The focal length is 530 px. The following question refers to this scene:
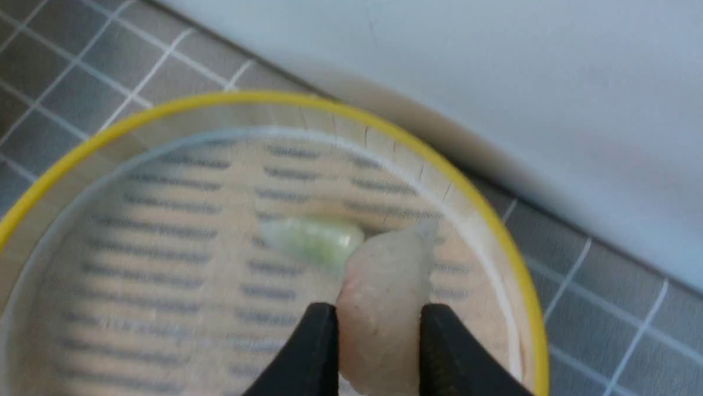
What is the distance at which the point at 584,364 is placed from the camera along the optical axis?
29.9cm

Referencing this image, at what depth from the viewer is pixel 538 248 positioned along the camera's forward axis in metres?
0.316

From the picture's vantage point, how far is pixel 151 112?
0.286 meters

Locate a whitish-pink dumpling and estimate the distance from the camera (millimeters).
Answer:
(384, 314), 108 millimeters

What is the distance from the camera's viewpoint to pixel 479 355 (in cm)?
8.6

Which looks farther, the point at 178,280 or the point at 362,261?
the point at 178,280

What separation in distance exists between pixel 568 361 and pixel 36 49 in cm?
36.8

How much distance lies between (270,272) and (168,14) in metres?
0.181

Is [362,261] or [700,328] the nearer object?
[362,261]

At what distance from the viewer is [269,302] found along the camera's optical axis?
0.272 meters

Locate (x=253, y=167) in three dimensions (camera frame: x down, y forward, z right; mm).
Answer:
(-17, 298, -55)

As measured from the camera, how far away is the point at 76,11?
33.8 cm

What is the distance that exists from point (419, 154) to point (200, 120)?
0.401 ft

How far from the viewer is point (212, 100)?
286 mm

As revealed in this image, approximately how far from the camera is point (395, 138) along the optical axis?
0.268 m

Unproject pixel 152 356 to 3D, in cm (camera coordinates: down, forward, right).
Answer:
(8.0, 26.8, -10.0)

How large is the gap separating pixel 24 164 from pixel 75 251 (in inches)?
2.51

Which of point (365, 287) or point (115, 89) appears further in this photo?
point (115, 89)
